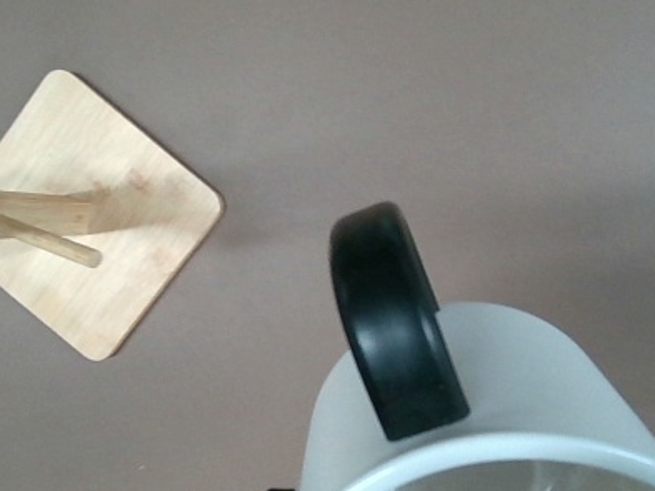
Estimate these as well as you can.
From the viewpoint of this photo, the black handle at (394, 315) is 4 in away.
